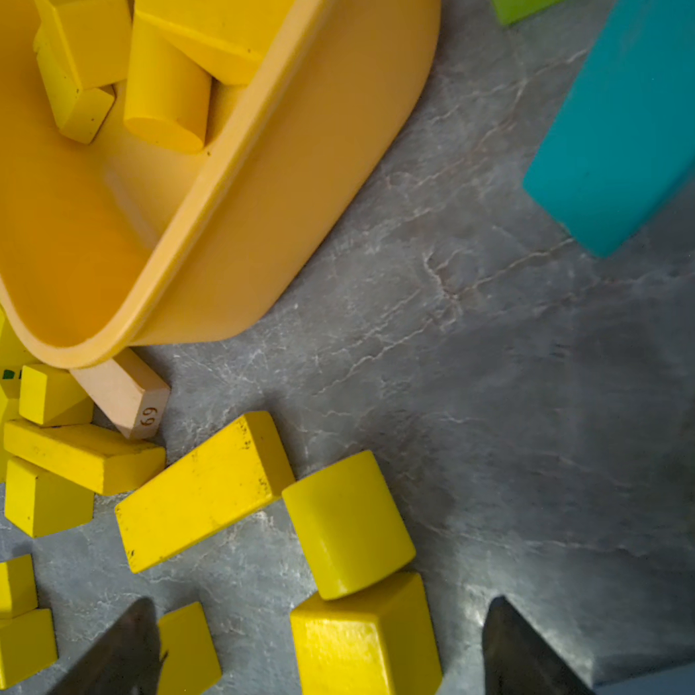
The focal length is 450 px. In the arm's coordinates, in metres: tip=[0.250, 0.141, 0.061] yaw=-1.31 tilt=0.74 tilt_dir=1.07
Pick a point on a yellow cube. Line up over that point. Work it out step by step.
Yellow cube: pixel (354, 537)
Where the gripper would land: (370, 584)
Gap right in the picture ≈ -0.006 m
Gap up in the picture ≈ 0.010 m
Picture right, in the arm's axes = (cos(yaw), sin(yaw)) = (cos(-1.31), sin(-1.31)) = (0.258, -0.966)
Picture up, in the arm's axes = (-sin(yaw), cos(yaw)) = (0.966, 0.258)
Move = gap right · picture right + gap up · picture up = -0.006 · (0.258, -0.966) + 0.010 · (0.966, 0.258) = (0.008, 0.008) m
Target = tip + move = (0.250, 0.141) + (0.008, 0.008) = (0.258, 0.149) m
Length of the move = √(0.008² + 0.008²) = 0.011 m
Lined up before moving (within 0.02 m)? 0.011 < 0.02, so yes
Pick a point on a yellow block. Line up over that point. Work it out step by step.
Yellow block: pixel (367, 658)
Where the gripper would land: (370, 584)
Gap right in the picture ≈ 0.001 m
Gap up in the picture ≈ -0.017 m
Picture right, in the arm's axes = (cos(yaw), sin(yaw)) = (cos(-1.31), sin(-1.31)) = (0.258, -0.966)
Picture up, in the arm's axes = (-sin(yaw), cos(yaw)) = (0.966, 0.258)
Move = gap right · picture right + gap up · picture up = 0.001 · (0.258, -0.966) + (-0.017) · (0.966, 0.258) = (-0.016, -0.005) m
Target = tip + move = (0.250, 0.141) + (-0.016, -0.005) = (0.234, 0.136) m
Length of the move = √((-0.016)² + (-0.005)²) = 0.017 m
Lined up before moving (within 0.02 m)? 0.017 < 0.02, so yes
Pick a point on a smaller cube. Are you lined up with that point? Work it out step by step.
Smaller cube: pixel (5, 647)
Where the gripper would land: (370, 584)
Gap right in the picture ≈ -0.221 m
Gap up in the picture ≈ -0.086 m
Picture right, in the arm's axes = (cos(yaw), sin(yaw)) = (cos(-1.31), sin(-1.31)) = (0.258, -0.966)
Picture up, in the arm's axes = (-sin(yaw), cos(yaw)) = (0.966, 0.258)
Move = gap right · picture right + gap up · picture up = -0.221 · (0.258, -0.966) + (-0.086) · (0.966, 0.258) = (-0.140, 0.191) m
Target = tip + move = (0.250, 0.141) + (-0.140, 0.191) = (0.110, 0.332) m
Length of the move = √((-0.140)² + 0.191²) = 0.237 m
Lined up (within 0.02 m)? 0.237 ≥ 0.02, so no
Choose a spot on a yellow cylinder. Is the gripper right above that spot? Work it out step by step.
Yellow cylinder: pixel (169, 85)
Where the gripper would land: (370, 584)
Gap right in the picture ≈ -0.079 m
Gap up in the picture ≈ 0.147 m
Picture right, in the arm's axes = (cos(yaw), sin(yaw)) = (cos(-1.31), sin(-1.31)) = (0.258, -0.966)
Picture up, in the arm's axes = (-sin(yaw), cos(yaw)) = (0.966, 0.258)
Move = gap right · picture right + gap up · picture up = -0.079 · (0.258, -0.966) + 0.147 · (0.966, 0.258) = (0.122, 0.114) m
Target = tip + move = (0.250, 0.141) + (0.122, 0.114) = (0.372, 0.255) m
Length of the move = √(0.122² + 0.114²) = 0.167 m
Lined up (within 0.02 m)? 0.167 ≥ 0.02, so no
